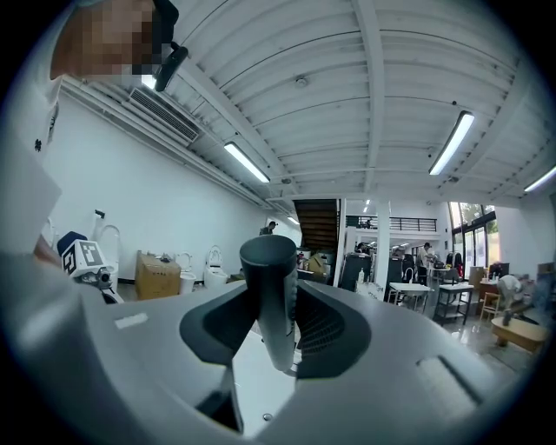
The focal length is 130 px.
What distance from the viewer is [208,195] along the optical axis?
2.971 meters

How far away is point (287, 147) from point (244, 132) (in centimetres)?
77.5

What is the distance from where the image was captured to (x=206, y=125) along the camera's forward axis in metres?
1.736

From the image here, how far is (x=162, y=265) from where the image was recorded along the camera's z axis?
1.546 m

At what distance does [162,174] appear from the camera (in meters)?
1.983

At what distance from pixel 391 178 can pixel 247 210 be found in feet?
13.010

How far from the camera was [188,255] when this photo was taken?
2.333m

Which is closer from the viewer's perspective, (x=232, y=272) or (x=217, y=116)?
(x=217, y=116)

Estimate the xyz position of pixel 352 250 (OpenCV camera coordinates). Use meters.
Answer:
(2.244, 0.964, 3.557)

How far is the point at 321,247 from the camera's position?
4.817 m

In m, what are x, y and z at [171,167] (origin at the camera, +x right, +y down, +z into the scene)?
(-2.122, -1.030, 2.130)

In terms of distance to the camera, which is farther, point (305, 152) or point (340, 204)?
point (340, 204)

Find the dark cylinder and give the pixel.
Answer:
(267, 269)

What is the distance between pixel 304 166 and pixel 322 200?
1.439 m

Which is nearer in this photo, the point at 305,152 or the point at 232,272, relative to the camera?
the point at 305,152

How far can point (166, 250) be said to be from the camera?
2.111 metres

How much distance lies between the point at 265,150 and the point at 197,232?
2.281 metres

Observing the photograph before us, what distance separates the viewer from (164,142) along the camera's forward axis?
5.462ft
